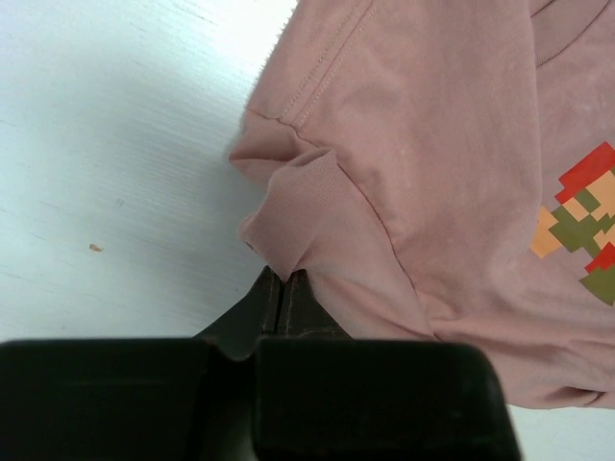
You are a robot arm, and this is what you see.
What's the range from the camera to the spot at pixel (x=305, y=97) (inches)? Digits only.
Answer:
6.9
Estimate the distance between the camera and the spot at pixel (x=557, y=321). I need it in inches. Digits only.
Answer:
9.0
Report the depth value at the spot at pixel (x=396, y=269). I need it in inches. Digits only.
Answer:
8.0
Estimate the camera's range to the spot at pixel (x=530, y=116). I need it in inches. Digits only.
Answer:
7.0
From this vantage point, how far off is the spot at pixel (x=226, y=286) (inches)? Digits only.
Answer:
8.3
